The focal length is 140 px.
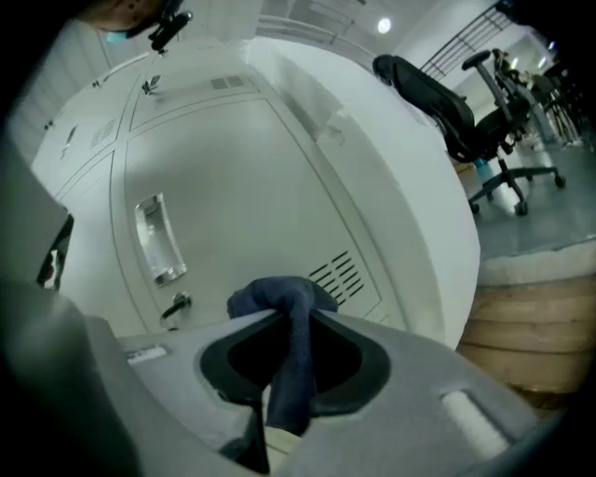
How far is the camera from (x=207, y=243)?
13.9 centimetres

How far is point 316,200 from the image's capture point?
0.189 m

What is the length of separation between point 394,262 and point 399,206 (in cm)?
9.0

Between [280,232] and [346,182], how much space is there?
128mm

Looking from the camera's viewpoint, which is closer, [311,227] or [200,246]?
[200,246]

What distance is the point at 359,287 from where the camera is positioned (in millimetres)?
187

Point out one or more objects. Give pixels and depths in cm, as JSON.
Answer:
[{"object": "locker door", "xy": [243, 201], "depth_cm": 15.9}, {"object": "cloth", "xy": [273, 296], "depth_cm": 10.5}]

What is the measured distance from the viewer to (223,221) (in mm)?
148

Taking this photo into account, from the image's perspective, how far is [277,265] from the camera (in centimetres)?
15.8

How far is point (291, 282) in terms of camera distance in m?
0.110

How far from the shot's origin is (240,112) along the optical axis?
183 mm

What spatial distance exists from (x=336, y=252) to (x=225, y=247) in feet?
0.451

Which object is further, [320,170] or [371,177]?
[320,170]

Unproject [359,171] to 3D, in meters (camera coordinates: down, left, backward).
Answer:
(-0.091, -0.083, -0.173)

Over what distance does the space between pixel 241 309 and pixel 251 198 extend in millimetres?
122

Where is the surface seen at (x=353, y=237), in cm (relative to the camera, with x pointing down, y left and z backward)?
(-0.2, -7.9, -19.8)

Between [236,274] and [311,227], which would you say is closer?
[236,274]

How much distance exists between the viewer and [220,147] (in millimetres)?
162
